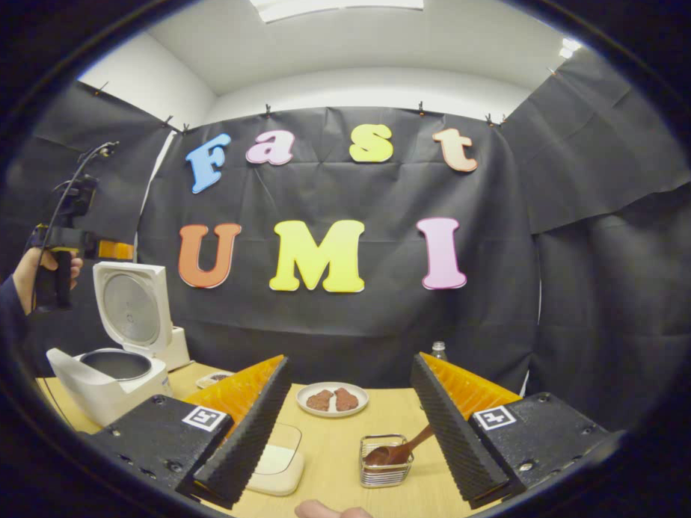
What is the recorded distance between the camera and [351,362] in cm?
76.6

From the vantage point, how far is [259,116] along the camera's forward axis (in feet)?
3.129

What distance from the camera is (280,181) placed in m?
0.913

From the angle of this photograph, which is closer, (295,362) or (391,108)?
(295,362)

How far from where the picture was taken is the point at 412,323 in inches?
30.69

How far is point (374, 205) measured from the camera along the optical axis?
88.7cm

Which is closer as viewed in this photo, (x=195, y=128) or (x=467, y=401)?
(x=467, y=401)

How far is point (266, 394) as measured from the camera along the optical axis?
10.2 cm

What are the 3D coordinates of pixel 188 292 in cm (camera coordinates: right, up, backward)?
(-64.0, -15.1, -82.2)

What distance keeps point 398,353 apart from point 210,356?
0.733m

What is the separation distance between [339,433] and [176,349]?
2.036 ft

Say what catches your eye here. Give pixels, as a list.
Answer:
- chopstick holder (383, 470)

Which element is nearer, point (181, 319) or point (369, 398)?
point (369, 398)

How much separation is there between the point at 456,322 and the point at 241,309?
2.602 feet

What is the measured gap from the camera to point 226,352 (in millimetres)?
786

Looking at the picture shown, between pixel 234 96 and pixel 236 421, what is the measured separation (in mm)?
2446

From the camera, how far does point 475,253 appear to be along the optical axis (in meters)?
0.814

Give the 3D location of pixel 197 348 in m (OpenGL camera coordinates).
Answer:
(-0.605, -0.410, -0.780)
